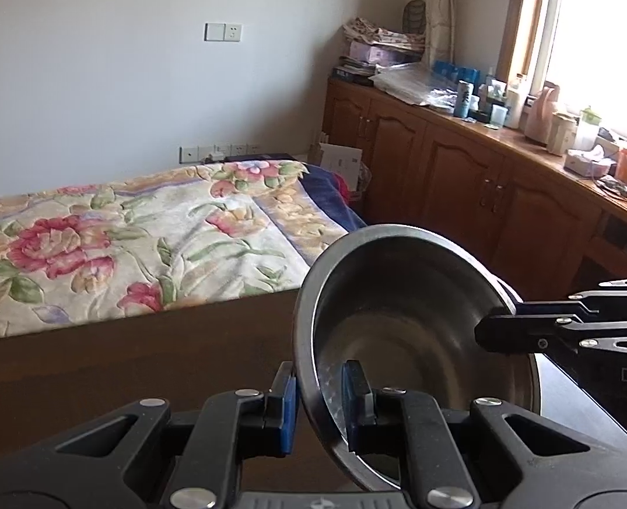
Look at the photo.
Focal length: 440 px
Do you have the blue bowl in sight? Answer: no
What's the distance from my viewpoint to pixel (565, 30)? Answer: about 1.484 meters
